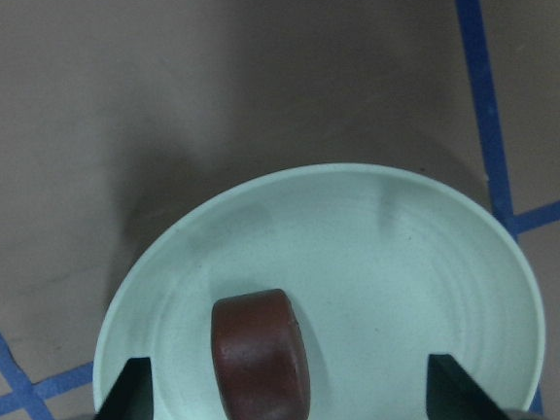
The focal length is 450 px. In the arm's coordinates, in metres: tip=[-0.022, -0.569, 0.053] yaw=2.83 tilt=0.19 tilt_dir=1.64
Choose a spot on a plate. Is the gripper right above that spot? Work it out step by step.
Plate: pixel (399, 271)
Where the gripper would land: (279, 339)
Error right in the picture ≈ 0.061 m
Error up in the picture ≈ 0.010 m
Picture right, in the arm's axes = (cos(yaw), sin(yaw)) = (cos(2.83), sin(2.83)) = (-0.952, 0.307)
Picture up, in the arm's axes = (-sin(yaw), cos(yaw)) = (-0.307, -0.952)
Move = error right · picture right + error up · picture up = 0.061 · (-0.952, 0.307) + 0.010 · (-0.307, -0.952) = (-0.061, 0.009) m
Target = tip + move = (-0.022, -0.569) + (-0.061, 0.009) = (-0.083, -0.560) m
Distance to move = √((-0.061)² + 0.009²) = 0.062 m
Lined up (within 0.02 m)? 0.062 ≥ 0.02, so no
